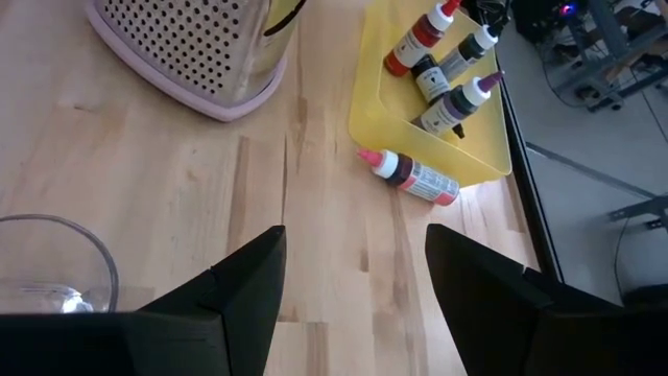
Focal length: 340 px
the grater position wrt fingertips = Left by 99 millimeters, up by 63 millimeters and forward by 158 millimeters.
